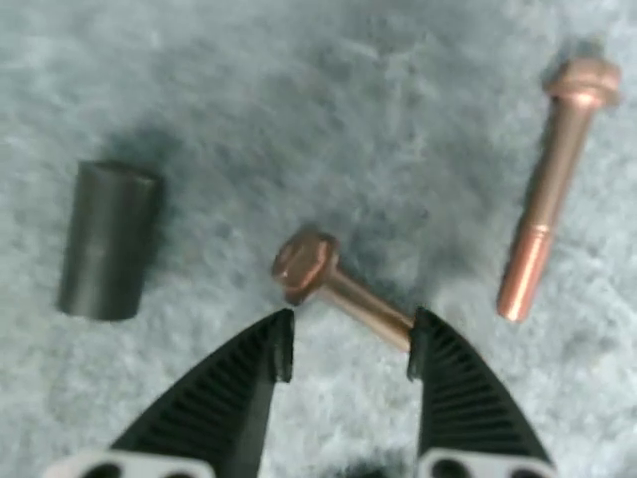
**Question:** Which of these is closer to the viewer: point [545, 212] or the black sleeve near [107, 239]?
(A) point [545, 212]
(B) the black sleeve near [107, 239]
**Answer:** B

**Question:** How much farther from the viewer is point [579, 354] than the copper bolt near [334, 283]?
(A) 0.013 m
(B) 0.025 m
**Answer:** B

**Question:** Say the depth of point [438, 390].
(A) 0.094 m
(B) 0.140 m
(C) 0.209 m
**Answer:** A

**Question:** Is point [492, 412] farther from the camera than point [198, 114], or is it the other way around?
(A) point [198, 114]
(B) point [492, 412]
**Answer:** A

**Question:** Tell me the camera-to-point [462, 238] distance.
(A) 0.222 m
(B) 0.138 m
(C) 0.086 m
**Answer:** B

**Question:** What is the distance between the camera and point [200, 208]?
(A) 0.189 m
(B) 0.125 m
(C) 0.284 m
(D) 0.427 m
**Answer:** B

